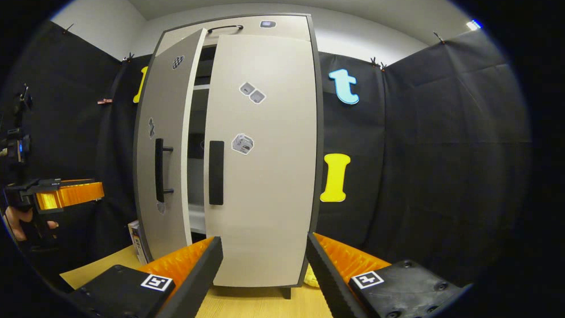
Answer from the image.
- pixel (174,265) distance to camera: 82 millimetres
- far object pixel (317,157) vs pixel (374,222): Pixel (374,222)
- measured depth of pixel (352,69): 1059 millimetres
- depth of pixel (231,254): 349 millimetres
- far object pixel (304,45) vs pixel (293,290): Pixel (293,290)
